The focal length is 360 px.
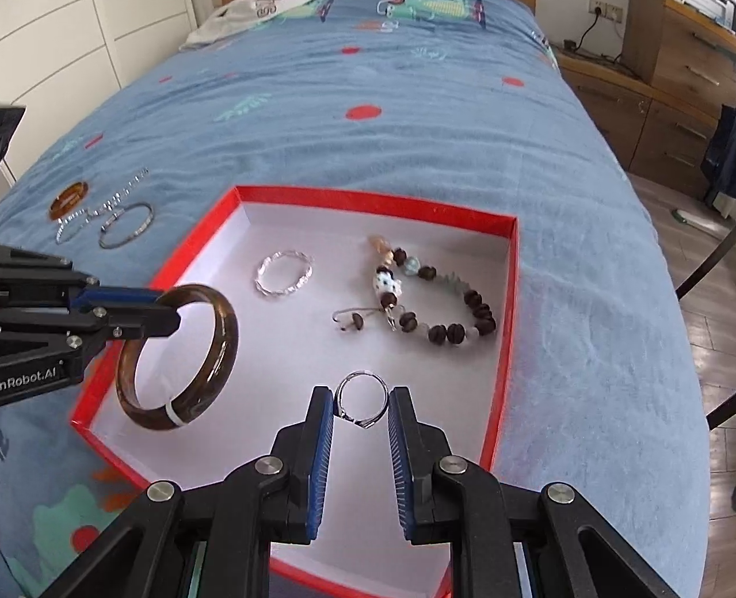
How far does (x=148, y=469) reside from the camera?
15.8 centimetres

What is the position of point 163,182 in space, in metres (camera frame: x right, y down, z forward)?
(-0.231, -0.134, 0.338)

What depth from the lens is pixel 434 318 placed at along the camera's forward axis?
200 millimetres

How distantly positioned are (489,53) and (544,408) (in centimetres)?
79.0

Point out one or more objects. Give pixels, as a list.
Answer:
- small silver ring [361, 399]

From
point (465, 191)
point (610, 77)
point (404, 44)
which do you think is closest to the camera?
point (465, 191)

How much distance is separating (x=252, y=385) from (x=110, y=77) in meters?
1.818

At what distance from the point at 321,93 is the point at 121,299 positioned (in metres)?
0.438

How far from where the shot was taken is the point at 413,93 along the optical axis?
17.29 inches

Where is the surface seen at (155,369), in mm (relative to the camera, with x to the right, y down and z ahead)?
(-138, 45, 198)

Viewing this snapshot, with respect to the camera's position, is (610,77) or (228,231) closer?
(228,231)

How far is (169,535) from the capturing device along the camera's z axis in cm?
4.9

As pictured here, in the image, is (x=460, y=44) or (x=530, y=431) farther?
(x=460, y=44)

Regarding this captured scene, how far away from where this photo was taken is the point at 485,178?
0.282 meters

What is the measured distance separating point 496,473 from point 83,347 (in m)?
0.187

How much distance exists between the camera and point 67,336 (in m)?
0.101

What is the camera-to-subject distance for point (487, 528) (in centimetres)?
5.4

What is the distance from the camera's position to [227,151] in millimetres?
362
